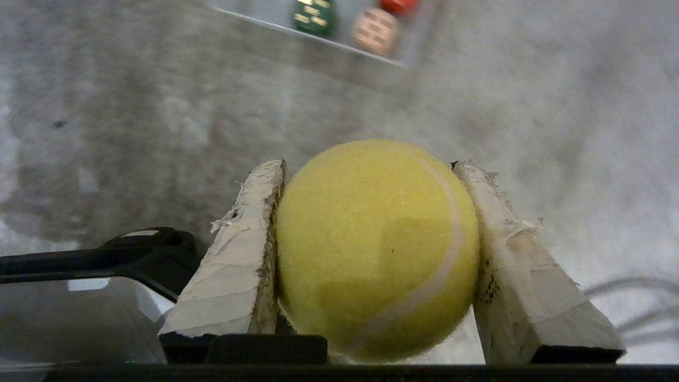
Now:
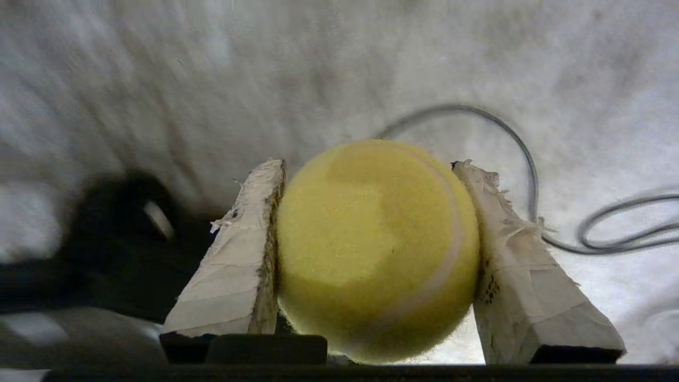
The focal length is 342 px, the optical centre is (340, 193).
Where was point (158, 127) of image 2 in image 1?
[199, 180]
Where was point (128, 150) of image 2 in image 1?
[167, 198]
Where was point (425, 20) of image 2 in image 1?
[415, 117]
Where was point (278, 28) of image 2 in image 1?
[308, 114]
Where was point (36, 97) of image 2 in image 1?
[113, 148]
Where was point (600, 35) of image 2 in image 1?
[544, 138]
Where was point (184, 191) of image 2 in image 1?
[204, 241]
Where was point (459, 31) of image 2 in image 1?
[439, 126]
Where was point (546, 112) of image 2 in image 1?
[513, 194]
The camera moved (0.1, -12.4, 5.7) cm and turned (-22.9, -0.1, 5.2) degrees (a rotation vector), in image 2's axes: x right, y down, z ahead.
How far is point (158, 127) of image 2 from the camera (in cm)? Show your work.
In image 1: (199, 180)
Lens distortion: small
Corrected for the turn = (199, 180) rotated by (22.9, 0.1, -5.2) degrees = (179, 48)
Shift in y = 48 - 127 = -79 px
Pixels from centre = 48 - 193 = -145 px
Depth = (focal length * move down - pixels from centre * move ahead) / shift = (342 * (-12.4) - (-145) * 5.7) / (-79) = (-4240.8 - (-826.5)) / (-79) = -3414.3 / (-79) = 43.2 cm
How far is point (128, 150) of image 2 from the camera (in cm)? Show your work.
In image 1: (167, 198)
Lens distortion: small
Corrected for the turn = (167, 198) rotated by (22.9, 0.1, -5.2) degrees = (151, 72)
Shift in y = 72 - 150 = -78 px
Pixels from centre = 72 - 193 = -121 px
Depth = (focal length * move down - pixels from centre * move ahead) / shift = (342 * (-12.4) - (-121) * 5.7) / (-78) = (-4240.8 - (-689.7)) / (-78) = -3551.1 / (-78) = 45.5 cm
